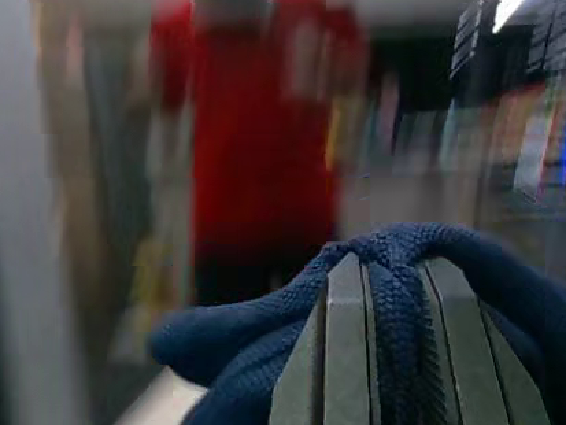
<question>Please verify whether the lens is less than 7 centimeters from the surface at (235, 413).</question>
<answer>no</answer>
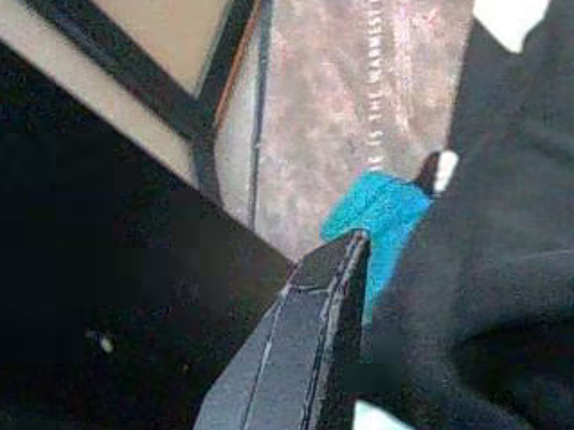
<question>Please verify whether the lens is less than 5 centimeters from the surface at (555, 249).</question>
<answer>no</answer>
